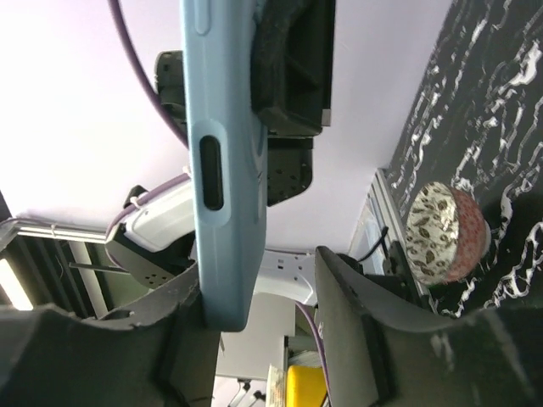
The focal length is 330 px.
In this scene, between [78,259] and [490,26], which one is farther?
[78,259]

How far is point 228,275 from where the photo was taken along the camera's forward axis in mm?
92

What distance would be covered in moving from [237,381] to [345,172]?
2687 mm

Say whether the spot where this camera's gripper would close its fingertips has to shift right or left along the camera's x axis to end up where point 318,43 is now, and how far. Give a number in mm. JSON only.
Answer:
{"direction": "right", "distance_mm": 23}

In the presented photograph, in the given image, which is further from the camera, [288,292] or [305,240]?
[305,240]

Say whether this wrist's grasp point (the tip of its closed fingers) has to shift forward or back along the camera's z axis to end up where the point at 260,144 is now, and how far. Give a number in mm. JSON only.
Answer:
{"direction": "back", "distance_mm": 36}

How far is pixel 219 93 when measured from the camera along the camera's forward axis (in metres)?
0.077

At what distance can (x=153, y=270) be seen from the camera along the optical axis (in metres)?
0.421

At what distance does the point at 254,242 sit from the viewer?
0.111m

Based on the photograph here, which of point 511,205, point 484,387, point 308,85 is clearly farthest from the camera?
point 511,205

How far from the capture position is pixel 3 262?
2.324m

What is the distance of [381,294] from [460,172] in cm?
40.0

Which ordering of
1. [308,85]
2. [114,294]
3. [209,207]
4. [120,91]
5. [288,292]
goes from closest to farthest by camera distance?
[209,207], [308,85], [288,292], [120,91], [114,294]

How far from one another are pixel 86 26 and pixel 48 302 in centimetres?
309.9

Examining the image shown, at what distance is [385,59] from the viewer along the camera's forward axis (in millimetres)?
591

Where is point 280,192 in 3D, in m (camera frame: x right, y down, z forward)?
(0.005, -0.014, 0.311)

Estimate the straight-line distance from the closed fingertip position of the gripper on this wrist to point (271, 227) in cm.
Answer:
73.0

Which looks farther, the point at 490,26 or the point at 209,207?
the point at 490,26

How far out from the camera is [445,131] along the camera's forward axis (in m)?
0.473

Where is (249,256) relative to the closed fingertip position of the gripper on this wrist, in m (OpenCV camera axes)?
(-0.006, -0.004, -0.047)

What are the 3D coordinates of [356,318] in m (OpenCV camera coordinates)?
(0.018, 0.024, 0.071)

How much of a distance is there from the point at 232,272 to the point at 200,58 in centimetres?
5.5

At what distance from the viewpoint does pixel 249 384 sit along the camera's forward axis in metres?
2.851

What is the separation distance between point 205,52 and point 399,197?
58.8 centimetres

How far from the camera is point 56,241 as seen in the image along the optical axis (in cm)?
290.3

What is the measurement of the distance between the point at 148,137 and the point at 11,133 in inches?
12.37

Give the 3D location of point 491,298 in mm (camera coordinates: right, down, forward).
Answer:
(225, 94, 341)
